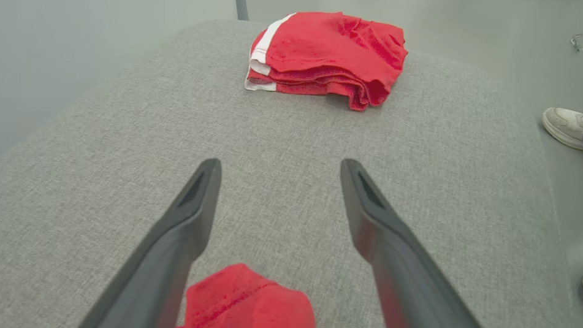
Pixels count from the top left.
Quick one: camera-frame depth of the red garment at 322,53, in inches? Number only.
11.5

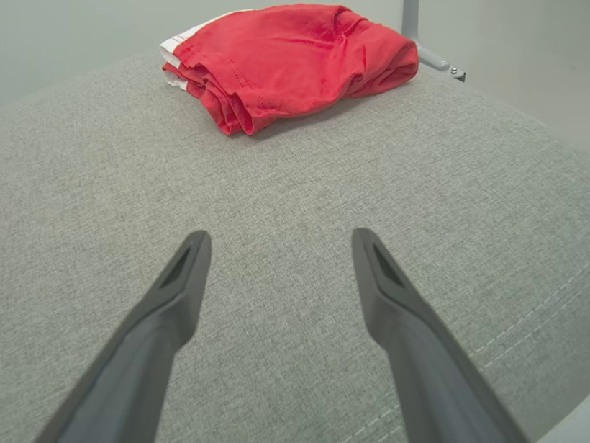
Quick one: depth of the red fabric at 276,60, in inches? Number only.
10.0

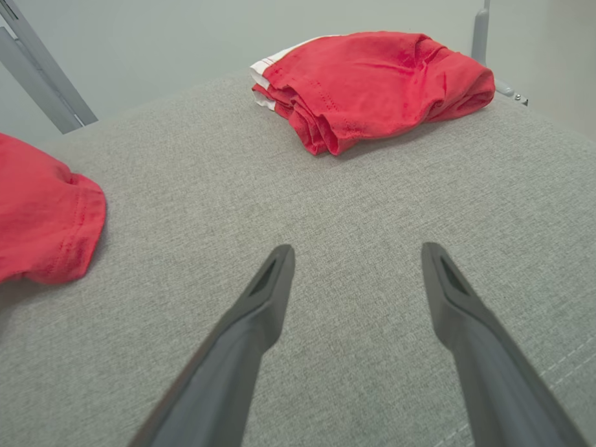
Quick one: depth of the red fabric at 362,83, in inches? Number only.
9.5

